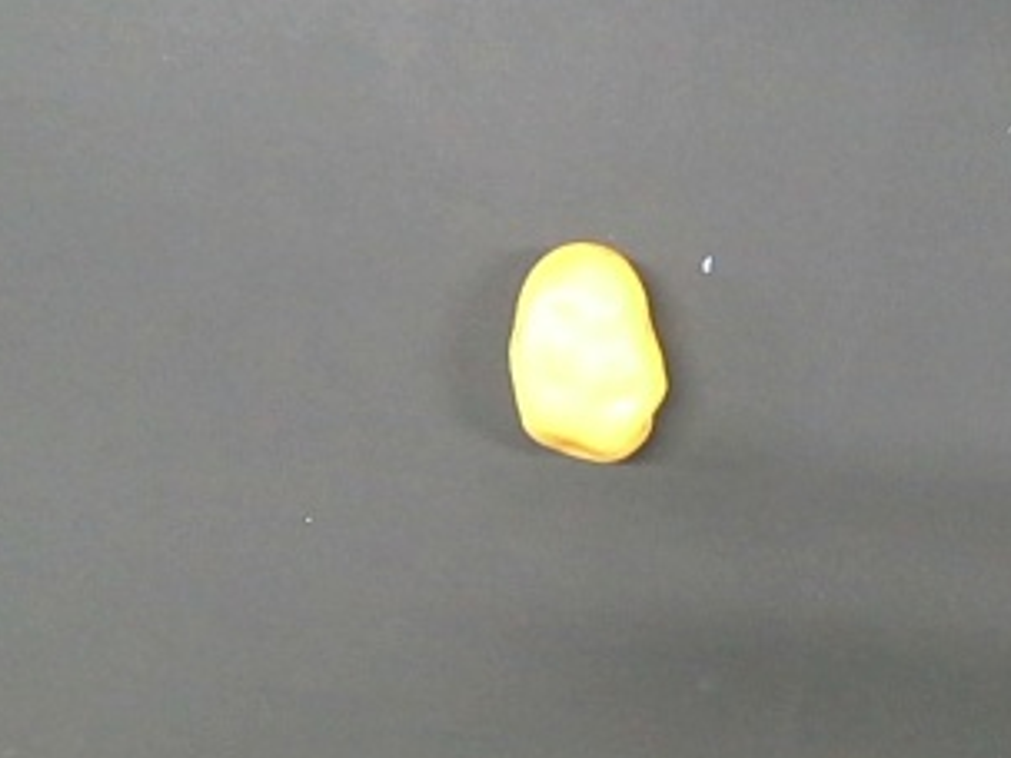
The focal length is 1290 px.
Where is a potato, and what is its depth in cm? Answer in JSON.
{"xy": [586, 350], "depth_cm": 53.7}
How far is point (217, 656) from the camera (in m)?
0.620
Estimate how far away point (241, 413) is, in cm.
59.3
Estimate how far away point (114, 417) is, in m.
0.595
